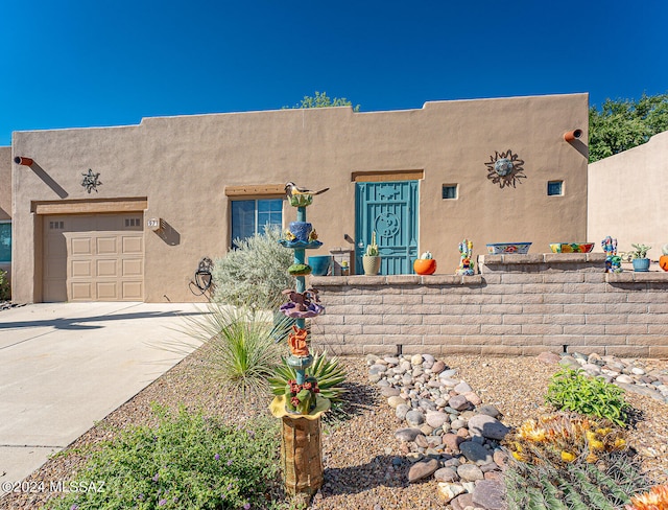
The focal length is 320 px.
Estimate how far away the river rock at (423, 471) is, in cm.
198.3
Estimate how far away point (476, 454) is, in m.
2.14
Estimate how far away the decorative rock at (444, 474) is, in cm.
196.6
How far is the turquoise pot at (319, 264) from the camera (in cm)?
437.1
